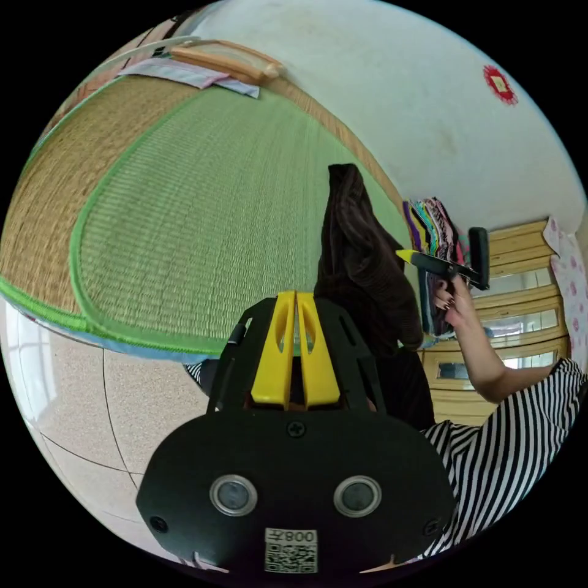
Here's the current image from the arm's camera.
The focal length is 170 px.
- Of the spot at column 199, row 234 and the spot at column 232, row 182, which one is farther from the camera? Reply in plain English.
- The spot at column 232, row 182 is the more distant one.
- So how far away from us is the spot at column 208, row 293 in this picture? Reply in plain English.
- Roughly 0.183m from the viewpoint.
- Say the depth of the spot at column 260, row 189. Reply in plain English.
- Its depth is about 0.245m.
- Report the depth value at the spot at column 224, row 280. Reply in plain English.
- Close to 0.197m.
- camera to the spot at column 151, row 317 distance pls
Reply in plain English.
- Looks like 0.140m.
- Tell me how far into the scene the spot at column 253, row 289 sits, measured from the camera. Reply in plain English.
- Its depth is about 0.221m.
